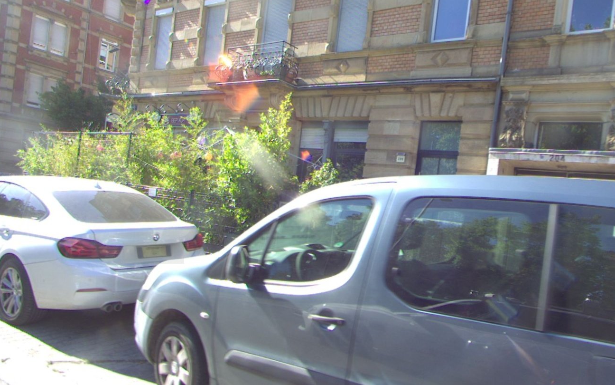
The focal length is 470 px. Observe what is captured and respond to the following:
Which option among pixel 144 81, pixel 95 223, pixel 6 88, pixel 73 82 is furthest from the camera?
pixel 73 82

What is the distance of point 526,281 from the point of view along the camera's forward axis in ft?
6.33

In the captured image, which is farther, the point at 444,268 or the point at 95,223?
the point at 95,223

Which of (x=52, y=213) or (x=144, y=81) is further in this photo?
(x=144, y=81)

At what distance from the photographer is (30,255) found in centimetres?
484

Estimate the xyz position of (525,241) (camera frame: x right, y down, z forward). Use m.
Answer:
(0.99, 0.21, 2.01)

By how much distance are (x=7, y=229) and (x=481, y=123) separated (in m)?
8.51

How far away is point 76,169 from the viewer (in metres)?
14.3

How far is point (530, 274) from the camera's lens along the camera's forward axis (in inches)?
76.3

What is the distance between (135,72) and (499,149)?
14.4m

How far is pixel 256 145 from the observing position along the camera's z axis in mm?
9090

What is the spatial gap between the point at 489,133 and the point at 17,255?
847cm

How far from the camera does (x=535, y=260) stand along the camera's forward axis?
74.5 inches

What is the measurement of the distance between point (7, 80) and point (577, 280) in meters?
36.0

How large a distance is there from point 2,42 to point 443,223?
36.1m

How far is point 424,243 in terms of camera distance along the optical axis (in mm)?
2257

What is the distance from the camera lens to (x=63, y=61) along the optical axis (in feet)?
110

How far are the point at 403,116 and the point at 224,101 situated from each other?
6571 millimetres

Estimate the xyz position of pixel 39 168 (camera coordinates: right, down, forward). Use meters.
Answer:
(-8.17, -0.67, 15.68)

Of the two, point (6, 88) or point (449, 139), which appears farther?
point (6, 88)

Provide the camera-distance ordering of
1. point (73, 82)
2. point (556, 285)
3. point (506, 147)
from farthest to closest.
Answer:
point (73, 82) > point (506, 147) > point (556, 285)

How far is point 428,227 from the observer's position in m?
2.20

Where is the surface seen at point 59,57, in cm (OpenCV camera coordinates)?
(-1592, -840, 3334)
